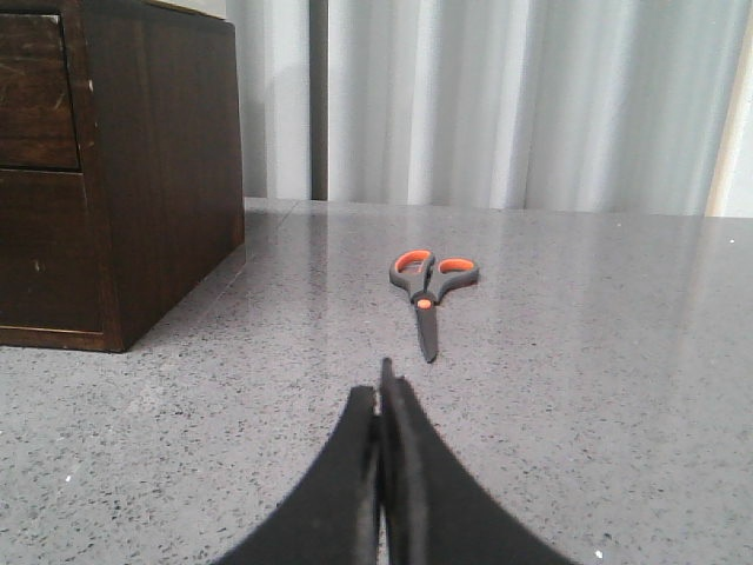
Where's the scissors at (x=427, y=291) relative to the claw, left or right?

right

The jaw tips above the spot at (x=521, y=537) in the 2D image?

yes

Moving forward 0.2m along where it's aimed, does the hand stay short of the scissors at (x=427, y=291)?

yes

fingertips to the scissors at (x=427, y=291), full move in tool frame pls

right: 0.039m, then down: 0.110m, then forward: 0.333m

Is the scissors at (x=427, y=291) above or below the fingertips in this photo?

above

